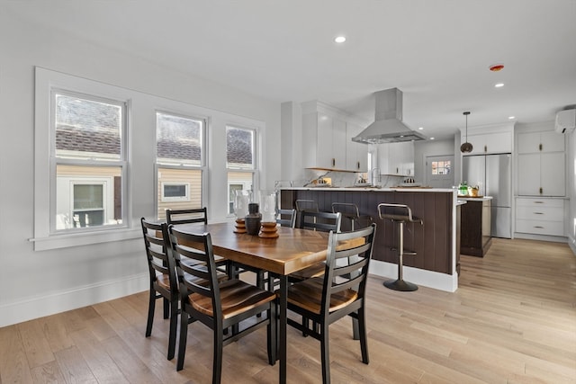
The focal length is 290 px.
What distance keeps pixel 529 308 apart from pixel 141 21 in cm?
437

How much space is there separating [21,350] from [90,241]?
40.8 inches

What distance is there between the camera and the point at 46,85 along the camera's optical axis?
103 inches

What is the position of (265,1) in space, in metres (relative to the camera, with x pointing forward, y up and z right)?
(2.25, 1.47, -0.17)

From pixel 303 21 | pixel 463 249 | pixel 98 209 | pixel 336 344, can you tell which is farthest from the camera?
pixel 463 249

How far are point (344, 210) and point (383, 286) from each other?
45.6 inches

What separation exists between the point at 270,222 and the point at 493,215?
20.7 feet

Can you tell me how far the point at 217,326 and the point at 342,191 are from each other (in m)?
2.88

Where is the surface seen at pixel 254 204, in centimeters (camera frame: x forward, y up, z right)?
(219, -9, -25)

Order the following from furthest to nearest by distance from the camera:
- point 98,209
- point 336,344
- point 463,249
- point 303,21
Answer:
1. point 463,249
2. point 98,209
3. point 303,21
4. point 336,344

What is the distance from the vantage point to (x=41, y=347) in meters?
2.10

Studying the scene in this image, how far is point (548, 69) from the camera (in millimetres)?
3445

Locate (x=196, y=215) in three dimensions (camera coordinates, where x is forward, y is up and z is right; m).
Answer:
(3.89, -0.31, -1.22)

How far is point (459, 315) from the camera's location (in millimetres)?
2602

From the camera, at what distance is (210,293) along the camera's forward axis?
5.15 feet

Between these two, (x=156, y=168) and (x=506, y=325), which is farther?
(x=156, y=168)

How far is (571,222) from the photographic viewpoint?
214 inches

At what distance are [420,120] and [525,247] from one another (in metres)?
3.10

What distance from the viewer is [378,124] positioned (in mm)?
4445

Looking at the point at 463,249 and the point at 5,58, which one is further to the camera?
the point at 463,249

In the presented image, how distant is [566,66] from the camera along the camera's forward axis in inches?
133

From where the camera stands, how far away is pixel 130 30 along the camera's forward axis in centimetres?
264

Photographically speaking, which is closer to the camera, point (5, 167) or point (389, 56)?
point (5, 167)
